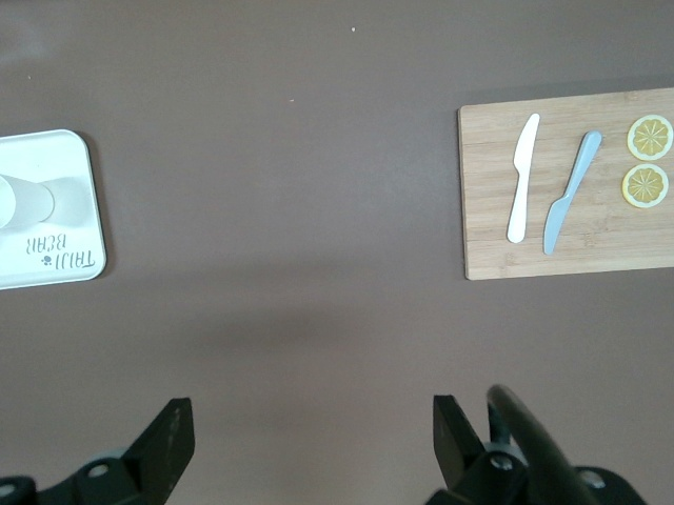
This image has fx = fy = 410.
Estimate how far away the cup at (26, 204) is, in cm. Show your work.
Real span ≈ 5.9 cm
Endpoints: (26, 181), (26, 224)
Span in pixels = 224 - 181 = 43 px
Depth = focal length · real span / span in pixels = 410 · 5.9 / 43 = 56.3 cm
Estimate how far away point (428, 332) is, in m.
0.594
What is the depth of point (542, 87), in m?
0.552
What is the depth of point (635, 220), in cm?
55.1
